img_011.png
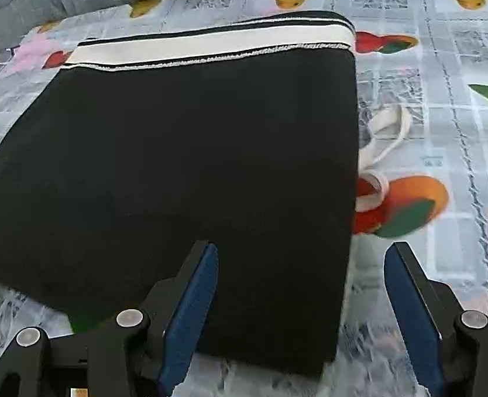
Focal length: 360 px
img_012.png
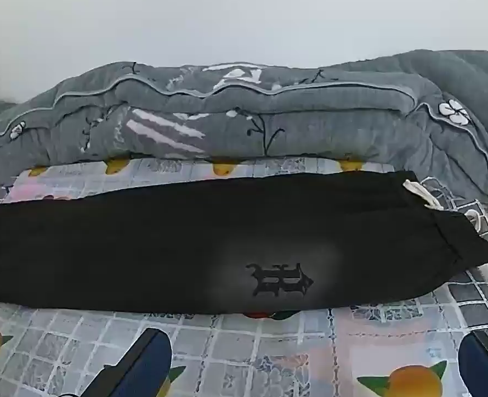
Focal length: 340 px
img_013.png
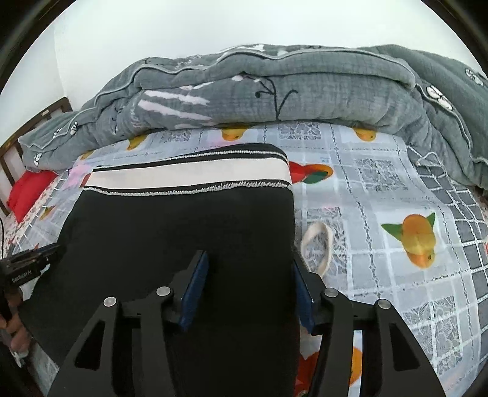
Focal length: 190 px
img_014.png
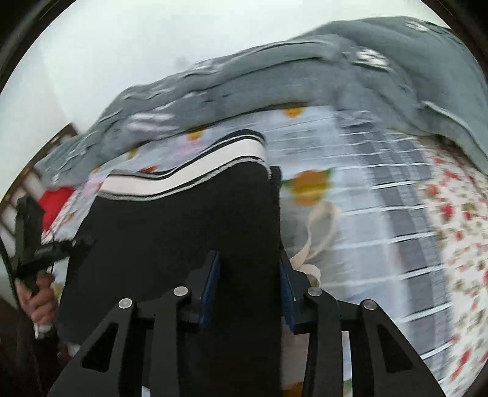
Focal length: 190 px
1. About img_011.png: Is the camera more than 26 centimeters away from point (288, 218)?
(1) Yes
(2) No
2
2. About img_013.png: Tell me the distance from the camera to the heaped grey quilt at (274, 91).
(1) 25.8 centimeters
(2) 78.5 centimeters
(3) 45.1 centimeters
1
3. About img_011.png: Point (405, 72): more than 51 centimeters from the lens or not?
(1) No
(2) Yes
1
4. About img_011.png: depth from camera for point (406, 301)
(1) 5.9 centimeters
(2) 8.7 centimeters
2
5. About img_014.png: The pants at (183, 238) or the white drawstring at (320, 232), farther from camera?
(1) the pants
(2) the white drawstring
2
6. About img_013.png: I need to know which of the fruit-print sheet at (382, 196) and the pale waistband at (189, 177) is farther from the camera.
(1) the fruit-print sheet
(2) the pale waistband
1
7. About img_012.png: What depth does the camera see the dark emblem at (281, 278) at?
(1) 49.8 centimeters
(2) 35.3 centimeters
2
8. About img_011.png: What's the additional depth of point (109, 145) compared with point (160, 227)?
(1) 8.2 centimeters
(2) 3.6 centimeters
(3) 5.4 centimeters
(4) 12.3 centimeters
3
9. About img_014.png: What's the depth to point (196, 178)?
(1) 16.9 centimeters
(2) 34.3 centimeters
1
